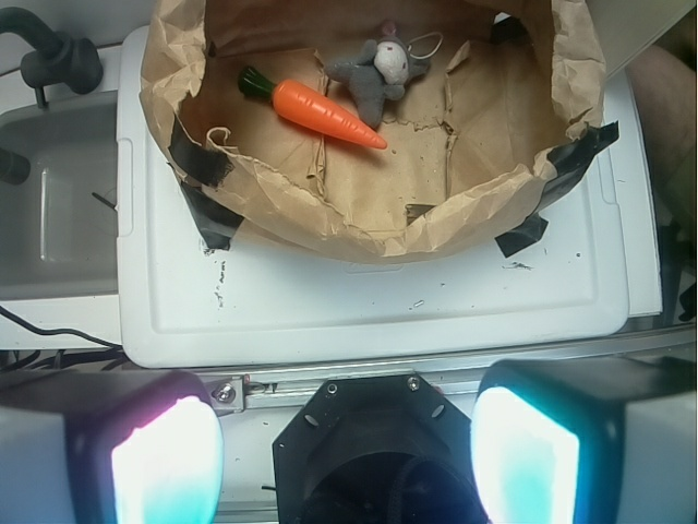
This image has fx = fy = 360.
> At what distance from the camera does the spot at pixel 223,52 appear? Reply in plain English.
The depth is 11.4 inches.
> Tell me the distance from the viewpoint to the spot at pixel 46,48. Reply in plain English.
The camera is 10.3 inches from the spot at pixel 46,48.
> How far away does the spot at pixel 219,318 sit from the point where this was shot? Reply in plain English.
11.1 inches.
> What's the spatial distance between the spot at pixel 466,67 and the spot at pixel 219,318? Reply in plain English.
Looks like 11.2 inches.
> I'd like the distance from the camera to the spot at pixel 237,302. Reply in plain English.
Depth: 11.2 inches.
